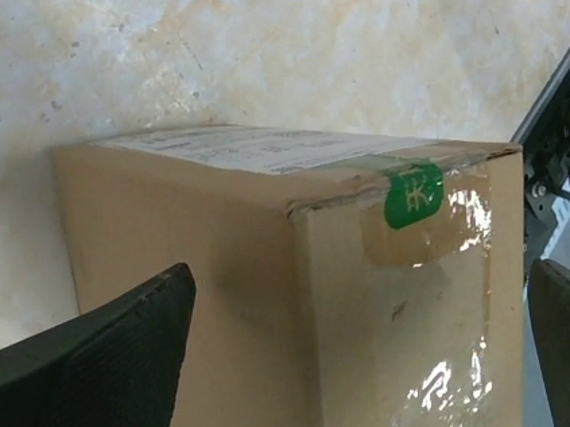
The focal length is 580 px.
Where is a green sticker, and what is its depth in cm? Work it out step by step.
Pixel: (413, 194)
Edge pixels: (411, 166), (416, 221)
Size in pixels = √((416 − 411)² + (221 − 166)²) = 55 px
Real size ≈ 1.4 cm
Depth = focal length × real size ÷ size in pixels = 580 × 1.4 ÷ 55 = 14.8 cm
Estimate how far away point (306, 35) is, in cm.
33.9
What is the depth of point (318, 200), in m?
0.128
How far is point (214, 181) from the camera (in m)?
0.150
